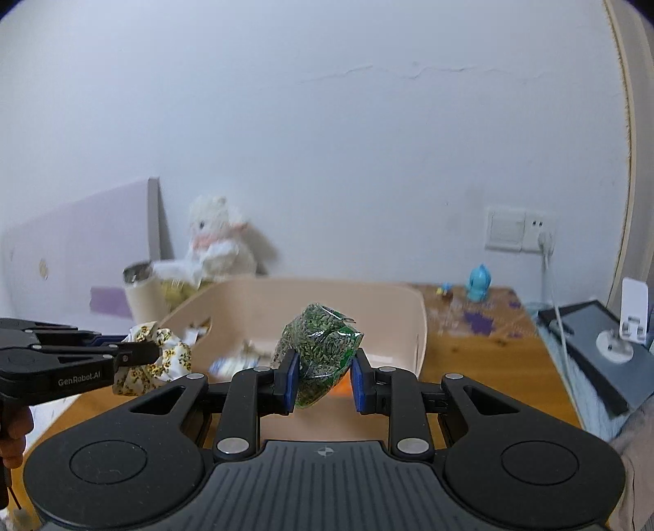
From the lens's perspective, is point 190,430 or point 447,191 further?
point 447,191

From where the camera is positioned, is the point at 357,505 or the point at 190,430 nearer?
the point at 357,505

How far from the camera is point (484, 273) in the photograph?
1.741ft

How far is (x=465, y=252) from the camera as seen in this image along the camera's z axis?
599mm

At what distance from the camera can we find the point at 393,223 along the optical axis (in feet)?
2.005

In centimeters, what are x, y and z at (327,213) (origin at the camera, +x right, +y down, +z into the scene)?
(0.1, -15.3, 63.4)

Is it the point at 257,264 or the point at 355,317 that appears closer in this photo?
the point at 355,317

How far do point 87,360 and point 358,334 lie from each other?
158mm

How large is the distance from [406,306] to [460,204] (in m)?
0.315

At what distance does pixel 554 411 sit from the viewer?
28.6cm

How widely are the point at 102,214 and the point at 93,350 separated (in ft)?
2.578

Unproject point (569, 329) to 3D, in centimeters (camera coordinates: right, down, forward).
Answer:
(49.4, 8.9, 47.2)

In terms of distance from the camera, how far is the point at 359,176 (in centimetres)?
58.5

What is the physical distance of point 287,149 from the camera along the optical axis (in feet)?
1.932

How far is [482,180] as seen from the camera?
52.7cm

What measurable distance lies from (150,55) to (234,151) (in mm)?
412

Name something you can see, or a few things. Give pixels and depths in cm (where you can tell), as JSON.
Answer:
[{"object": "bin", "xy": [393, 302], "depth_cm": 39.0}, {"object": "tablet", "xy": [593, 339]}, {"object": "blue figurine", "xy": [478, 282], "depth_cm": 53.8}]

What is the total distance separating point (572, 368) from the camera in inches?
16.30
